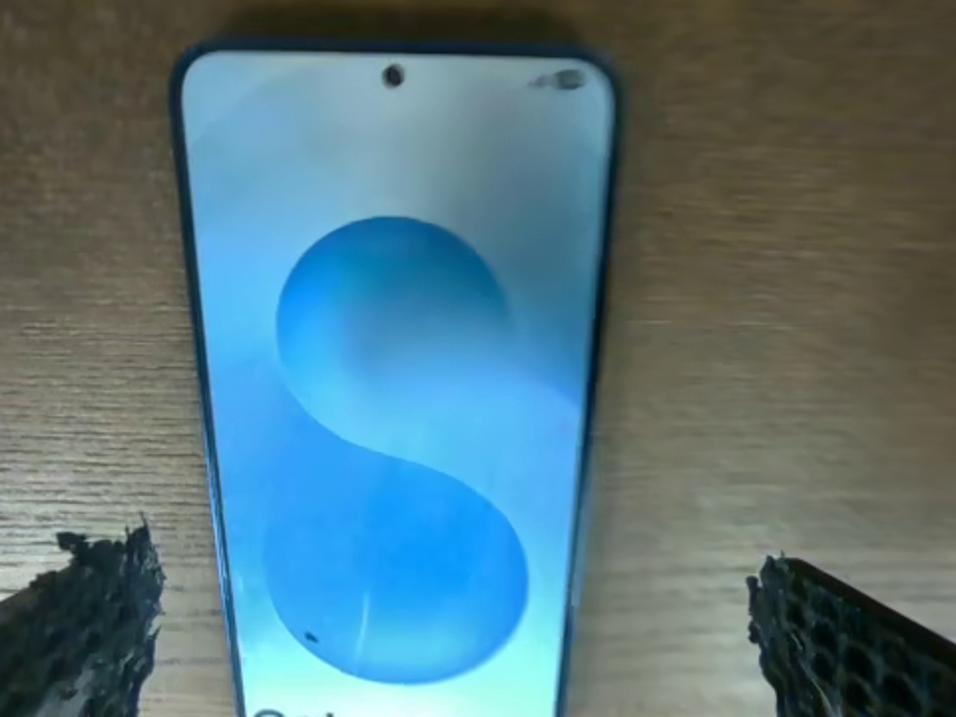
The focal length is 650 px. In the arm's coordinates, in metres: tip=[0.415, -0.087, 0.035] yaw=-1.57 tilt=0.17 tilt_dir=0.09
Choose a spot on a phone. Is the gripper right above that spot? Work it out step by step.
Phone: pixel (395, 168)
Where the gripper would land: (467, 479)
Offset right in the picture ~ -0.013 m
Offset up in the picture ~ 0.059 m
Picture right, in the arm's axes = (cos(yaw), sin(yaw)) = (cos(-1.57), sin(-1.57)) = (0.001, -1.000)
Picture up, in the arm's axes = (-sin(yaw), cos(yaw)) = (1.000, 0.001)
Move = offset right * picture right + offset up * picture up = -0.013 * (0.001, -1.000) + 0.059 * (1.000, 0.001) = (0.059, 0.013) m
New position = tip + move = (0.415, -0.087) + (0.059, 0.013) = (0.474, -0.074) m
Distance to move = sqrt(0.059**2 + 0.013**2) = 0.060 m
Lined up (within 0.02 m)? 0.060 >= 0.02, so no
